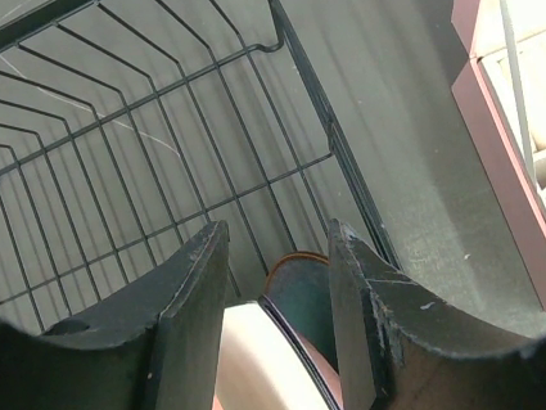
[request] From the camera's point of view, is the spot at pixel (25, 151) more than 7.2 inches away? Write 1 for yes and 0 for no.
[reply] 1
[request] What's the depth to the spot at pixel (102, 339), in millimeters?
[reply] 64 millimeters
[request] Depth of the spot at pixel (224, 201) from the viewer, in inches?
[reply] 15.2 inches
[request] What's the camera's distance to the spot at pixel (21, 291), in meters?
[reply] 0.423 meters
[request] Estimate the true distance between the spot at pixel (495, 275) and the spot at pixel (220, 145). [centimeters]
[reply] 22.4 centimeters
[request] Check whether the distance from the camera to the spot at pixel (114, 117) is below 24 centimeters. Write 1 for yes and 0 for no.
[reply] 0
